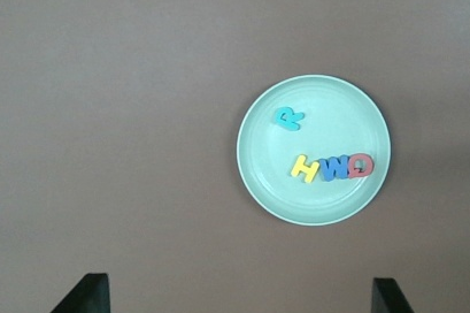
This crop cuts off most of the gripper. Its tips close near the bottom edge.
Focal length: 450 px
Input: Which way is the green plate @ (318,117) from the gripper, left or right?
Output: right
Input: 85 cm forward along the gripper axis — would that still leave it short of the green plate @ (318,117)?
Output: no
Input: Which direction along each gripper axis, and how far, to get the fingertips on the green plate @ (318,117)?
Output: right 7.5 cm, up 4.2 cm, forward 43.9 cm
